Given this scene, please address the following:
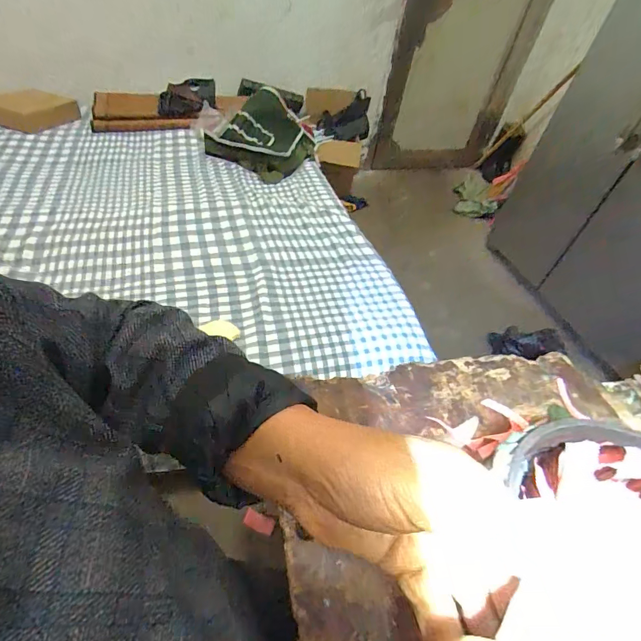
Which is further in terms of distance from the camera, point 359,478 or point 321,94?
point 321,94

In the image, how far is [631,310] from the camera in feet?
6.036

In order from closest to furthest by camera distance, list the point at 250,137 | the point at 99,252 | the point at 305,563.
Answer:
the point at 305,563, the point at 99,252, the point at 250,137

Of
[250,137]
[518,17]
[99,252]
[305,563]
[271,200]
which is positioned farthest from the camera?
[518,17]

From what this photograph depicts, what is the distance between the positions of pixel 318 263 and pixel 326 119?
1.296 metres

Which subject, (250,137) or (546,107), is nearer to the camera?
(250,137)

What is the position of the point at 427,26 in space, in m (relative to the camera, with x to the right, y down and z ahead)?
(0.561, -1.598, 2.190)

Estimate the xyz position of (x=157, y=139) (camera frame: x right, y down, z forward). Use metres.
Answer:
(-0.715, -0.793, 1.599)

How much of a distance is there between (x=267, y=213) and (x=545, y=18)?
2045mm

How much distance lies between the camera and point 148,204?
125.6 centimetres

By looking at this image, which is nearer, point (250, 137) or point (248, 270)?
point (248, 270)

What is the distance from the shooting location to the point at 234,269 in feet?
3.423

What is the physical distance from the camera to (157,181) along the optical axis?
135.0 centimetres

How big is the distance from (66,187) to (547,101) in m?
2.350

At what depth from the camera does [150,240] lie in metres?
1.086

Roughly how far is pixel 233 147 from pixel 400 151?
1588 millimetres

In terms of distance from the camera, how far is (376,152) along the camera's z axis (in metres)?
2.671

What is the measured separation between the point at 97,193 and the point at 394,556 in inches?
58.24

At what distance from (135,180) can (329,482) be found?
4.869ft

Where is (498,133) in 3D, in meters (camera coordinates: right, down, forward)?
(1.030, -1.123, 2.481)

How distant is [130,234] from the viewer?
1121mm

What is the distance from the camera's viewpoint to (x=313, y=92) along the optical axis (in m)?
2.013

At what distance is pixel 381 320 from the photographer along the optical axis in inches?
38.56
